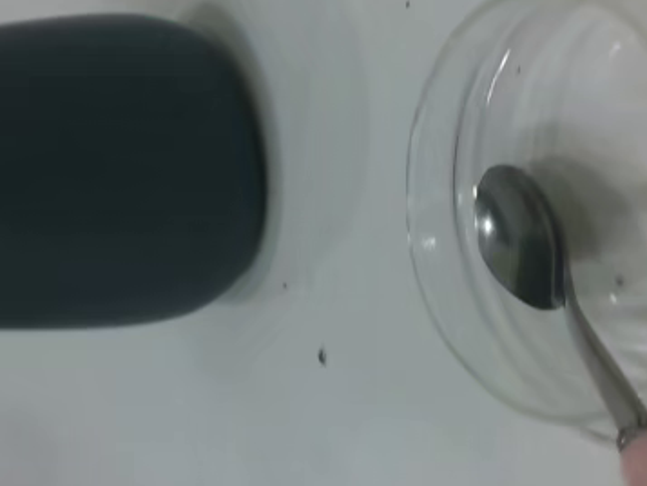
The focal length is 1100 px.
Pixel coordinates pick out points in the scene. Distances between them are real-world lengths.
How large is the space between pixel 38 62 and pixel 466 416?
0.465 ft

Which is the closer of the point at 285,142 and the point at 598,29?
the point at 598,29

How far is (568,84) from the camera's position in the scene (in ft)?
0.687

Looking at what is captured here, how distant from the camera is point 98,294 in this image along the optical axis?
0.297 m

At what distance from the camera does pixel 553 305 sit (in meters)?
0.206

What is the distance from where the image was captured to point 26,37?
0.967ft

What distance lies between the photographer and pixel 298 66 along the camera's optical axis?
29.4cm

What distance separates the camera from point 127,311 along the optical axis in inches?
12.21

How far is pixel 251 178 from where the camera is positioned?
1.013ft

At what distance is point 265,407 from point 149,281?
0.061 metres

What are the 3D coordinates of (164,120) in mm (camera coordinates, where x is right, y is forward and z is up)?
(-43, 294, 33)

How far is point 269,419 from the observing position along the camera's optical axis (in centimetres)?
33.7

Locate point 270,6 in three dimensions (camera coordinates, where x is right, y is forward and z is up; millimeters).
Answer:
(-14, 302, 64)

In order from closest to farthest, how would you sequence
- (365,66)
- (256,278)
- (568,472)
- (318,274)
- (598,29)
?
1. (598,29)
2. (568,472)
3. (365,66)
4. (318,274)
5. (256,278)

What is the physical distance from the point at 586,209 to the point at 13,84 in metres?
0.150

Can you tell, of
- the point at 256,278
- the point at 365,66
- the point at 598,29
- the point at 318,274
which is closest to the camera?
the point at 598,29

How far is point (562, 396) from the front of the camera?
221 mm

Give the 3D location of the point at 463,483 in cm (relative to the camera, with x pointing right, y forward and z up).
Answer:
(3.2, 25.5, -5.6)

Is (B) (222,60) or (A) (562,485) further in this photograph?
(B) (222,60)

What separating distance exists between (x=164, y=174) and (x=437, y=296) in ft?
0.276

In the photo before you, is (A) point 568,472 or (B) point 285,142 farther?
(B) point 285,142

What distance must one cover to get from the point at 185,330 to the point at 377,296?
0.417ft

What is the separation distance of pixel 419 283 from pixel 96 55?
10.9 cm
